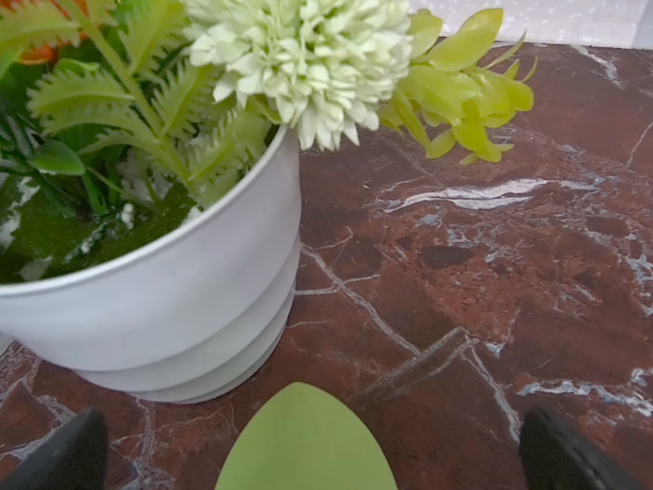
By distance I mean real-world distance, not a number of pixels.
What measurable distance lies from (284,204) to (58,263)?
0.249ft

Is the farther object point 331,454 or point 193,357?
point 331,454

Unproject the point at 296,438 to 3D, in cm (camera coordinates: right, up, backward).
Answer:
(-1.3, -7.3, -18.2)

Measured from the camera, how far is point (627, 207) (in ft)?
0.79

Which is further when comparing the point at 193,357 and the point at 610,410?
the point at 610,410

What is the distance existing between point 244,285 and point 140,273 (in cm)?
3.9

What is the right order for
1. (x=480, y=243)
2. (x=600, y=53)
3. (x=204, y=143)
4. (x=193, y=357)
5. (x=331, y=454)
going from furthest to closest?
(x=600, y=53)
(x=480, y=243)
(x=331, y=454)
(x=193, y=357)
(x=204, y=143)

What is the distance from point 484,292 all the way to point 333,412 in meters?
0.09

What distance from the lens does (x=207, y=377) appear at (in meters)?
0.17

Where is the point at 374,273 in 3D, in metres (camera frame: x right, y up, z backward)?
(0.026, -0.013, -0.231)

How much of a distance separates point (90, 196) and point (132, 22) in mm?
62

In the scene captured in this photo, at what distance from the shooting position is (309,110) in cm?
10.5

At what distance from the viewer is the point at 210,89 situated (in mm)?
108

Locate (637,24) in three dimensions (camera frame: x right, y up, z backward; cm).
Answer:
(27.1, 18.1, -35.7)

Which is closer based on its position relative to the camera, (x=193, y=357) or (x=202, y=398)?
(x=193, y=357)

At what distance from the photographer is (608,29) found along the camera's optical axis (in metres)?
0.37

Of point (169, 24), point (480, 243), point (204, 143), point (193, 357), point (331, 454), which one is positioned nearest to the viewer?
point (169, 24)

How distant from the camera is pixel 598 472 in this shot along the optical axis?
78 millimetres

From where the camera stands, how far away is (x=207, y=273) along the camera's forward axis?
0.388ft

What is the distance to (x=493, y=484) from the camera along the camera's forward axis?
0.17 metres

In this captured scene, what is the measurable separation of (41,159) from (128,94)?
2.9 centimetres

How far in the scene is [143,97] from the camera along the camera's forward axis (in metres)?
0.10
